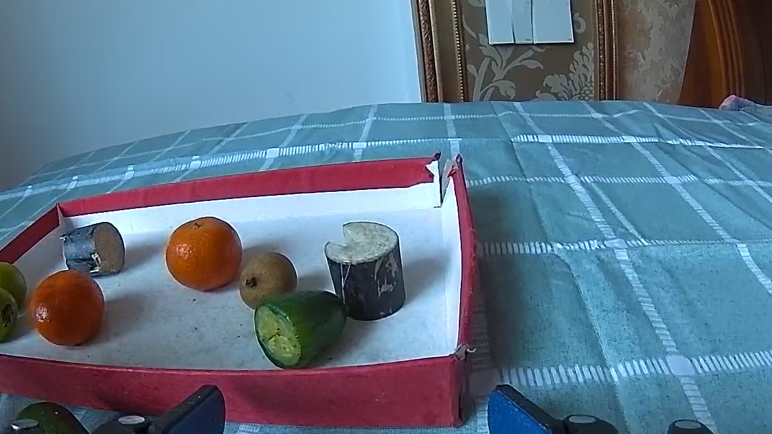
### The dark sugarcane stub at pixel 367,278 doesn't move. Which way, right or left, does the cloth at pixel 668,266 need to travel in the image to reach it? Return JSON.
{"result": "left"}

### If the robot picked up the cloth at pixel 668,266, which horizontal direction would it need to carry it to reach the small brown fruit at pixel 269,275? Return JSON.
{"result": "left"}

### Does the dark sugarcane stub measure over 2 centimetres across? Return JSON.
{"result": true}

